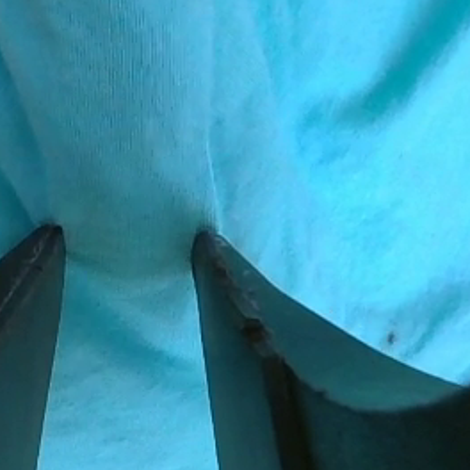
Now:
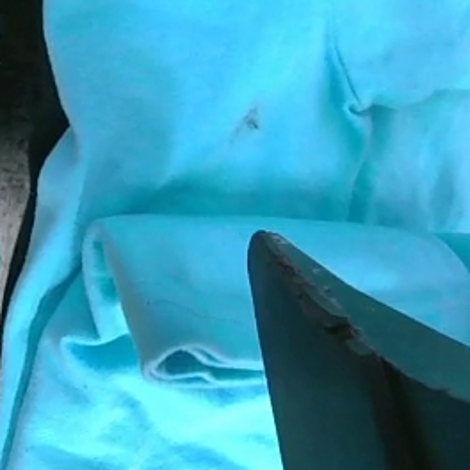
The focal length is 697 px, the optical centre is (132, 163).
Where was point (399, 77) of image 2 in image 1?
out of view
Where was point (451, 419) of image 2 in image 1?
on the gripper
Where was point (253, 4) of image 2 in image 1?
out of view
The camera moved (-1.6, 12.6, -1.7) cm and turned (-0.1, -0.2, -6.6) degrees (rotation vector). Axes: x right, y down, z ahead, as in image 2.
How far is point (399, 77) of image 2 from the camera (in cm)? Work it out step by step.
In image 1: out of view, so can't triangulate
Estimated depth: about 21.1 cm
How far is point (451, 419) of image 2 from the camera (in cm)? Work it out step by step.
In image 1: it moves with the camera, so can't triangulate
Estimated depth: about 6.0 cm
